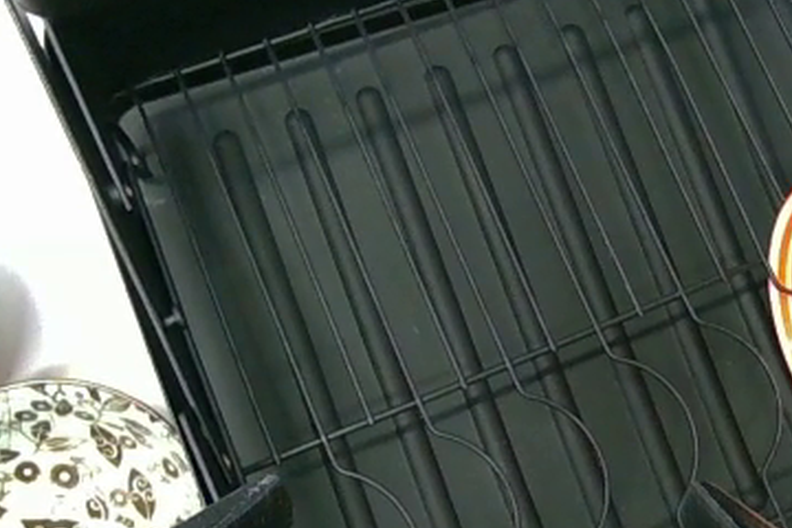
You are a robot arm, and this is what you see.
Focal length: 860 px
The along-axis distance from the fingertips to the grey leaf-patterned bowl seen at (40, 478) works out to 10.3 cm.
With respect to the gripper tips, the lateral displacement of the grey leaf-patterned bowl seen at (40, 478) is 18.2 cm to the left.
